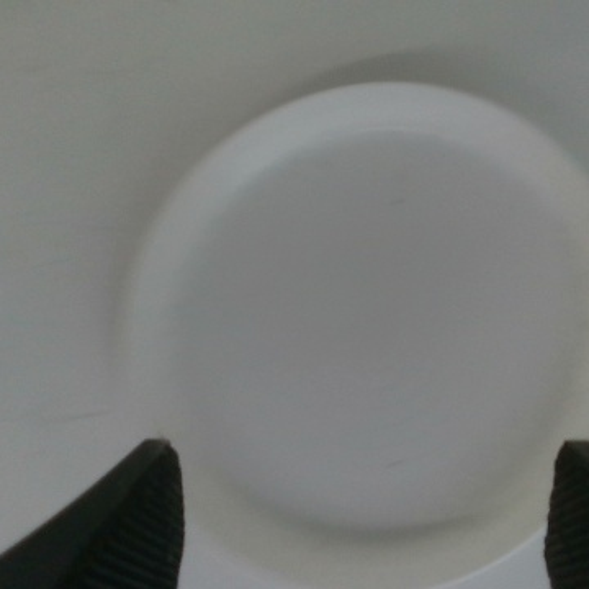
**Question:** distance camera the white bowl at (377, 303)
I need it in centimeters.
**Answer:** Approximately 29.2 centimeters.

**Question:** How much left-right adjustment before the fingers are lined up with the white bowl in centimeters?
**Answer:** Right by 1.2 centimeters.

